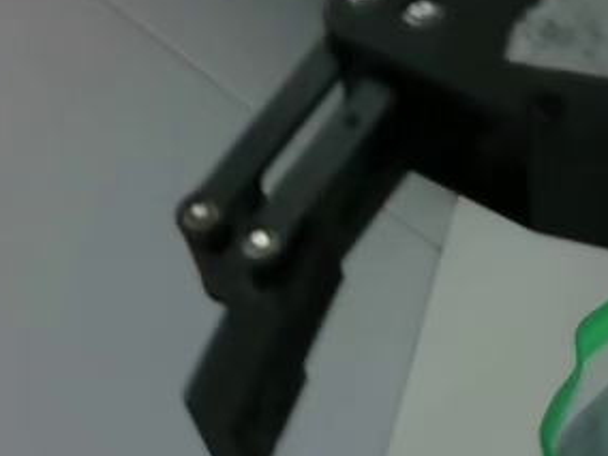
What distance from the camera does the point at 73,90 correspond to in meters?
0.719

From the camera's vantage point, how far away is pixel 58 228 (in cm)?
64.9

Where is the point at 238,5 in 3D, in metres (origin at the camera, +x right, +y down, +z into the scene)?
(-0.043, -0.147, 0.872)

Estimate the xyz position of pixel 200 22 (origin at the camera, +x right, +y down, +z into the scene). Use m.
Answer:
(-0.066, -0.130, 0.833)

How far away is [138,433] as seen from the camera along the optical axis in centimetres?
60.0

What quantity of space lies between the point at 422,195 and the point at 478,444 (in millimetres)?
281

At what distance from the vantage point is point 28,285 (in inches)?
24.22

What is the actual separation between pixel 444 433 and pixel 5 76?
0.296m

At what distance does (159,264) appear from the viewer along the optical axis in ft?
2.220

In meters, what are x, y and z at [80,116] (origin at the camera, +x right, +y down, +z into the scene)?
(-0.122, -0.061, 0.710)

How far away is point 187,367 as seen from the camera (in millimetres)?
645

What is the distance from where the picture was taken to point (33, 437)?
1.847ft

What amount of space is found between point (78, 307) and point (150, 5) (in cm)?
25.7

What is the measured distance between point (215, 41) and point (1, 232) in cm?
25.3

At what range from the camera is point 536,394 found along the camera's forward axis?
1.909 ft

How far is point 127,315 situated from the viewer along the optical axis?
25.23 inches

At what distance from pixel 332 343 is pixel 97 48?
218 millimetres

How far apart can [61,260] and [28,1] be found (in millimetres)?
182
